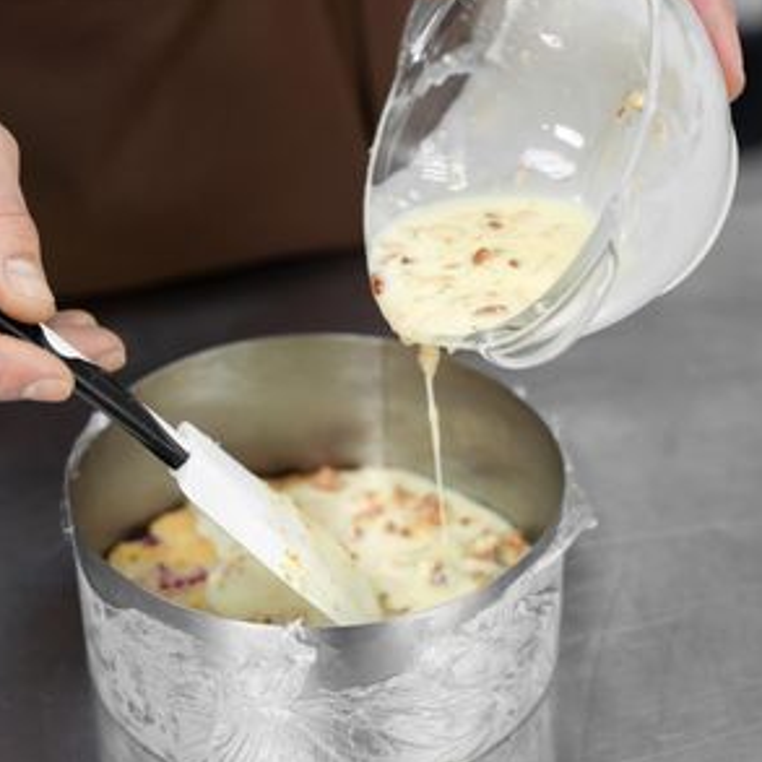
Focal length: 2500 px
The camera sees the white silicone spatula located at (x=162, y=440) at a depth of 0.790 m.
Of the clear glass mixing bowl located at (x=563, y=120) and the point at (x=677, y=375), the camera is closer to the clear glass mixing bowl located at (x=563, y=120).
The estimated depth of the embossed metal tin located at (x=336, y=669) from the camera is 0.754 m.
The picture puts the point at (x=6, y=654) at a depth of 0.854 m.
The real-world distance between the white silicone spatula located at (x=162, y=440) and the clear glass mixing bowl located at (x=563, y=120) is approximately 0.181 m.
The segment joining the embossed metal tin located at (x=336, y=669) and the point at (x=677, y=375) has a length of 0.290 m.
